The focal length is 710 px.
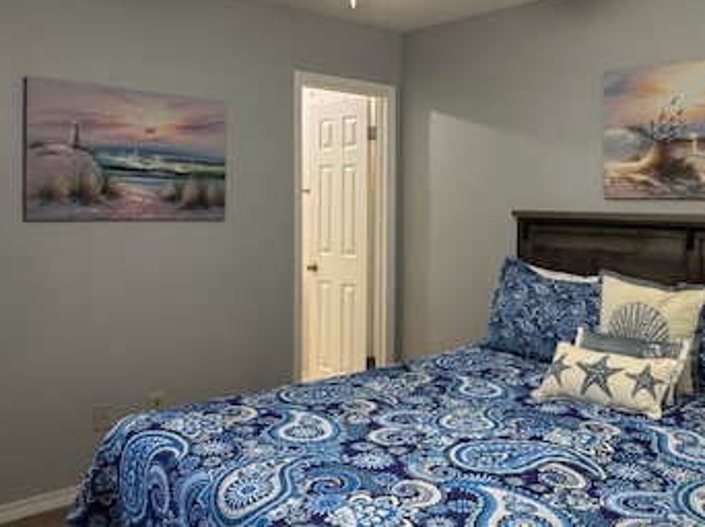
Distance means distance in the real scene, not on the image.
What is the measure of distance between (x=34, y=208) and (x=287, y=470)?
6.63 ft

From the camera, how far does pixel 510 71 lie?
372cm

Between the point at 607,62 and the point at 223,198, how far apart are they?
204 centimetres

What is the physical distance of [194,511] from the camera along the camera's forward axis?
1817 millimetres

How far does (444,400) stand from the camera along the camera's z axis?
2429 millimetres

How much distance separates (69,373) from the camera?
344 centimetres

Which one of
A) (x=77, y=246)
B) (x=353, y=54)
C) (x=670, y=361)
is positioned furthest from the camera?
(x=353, y=54)

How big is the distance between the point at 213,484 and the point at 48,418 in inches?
73.7

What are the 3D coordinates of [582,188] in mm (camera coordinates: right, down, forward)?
(1149, -376, 3413)

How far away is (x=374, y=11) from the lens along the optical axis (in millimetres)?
3857

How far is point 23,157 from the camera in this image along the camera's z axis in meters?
3.24

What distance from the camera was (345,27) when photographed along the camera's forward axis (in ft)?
13.5

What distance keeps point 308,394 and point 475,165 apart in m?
1.93

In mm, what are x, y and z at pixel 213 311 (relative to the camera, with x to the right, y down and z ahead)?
(-695, 241, 3824)

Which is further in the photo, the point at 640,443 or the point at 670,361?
the point at 670,361

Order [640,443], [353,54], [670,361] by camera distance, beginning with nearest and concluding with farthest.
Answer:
1. [640,443]
2. [670,361]
3. [353,54]

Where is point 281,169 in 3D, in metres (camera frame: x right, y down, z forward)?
(-0.37, -0.52, 3.95)

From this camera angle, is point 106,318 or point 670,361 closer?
point 670,361

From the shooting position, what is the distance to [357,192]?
14.9 ft

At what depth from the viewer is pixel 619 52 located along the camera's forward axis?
10.5 ft

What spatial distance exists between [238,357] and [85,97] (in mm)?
1489

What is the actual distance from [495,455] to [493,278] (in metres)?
2.09

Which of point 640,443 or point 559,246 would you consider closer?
point 640,443
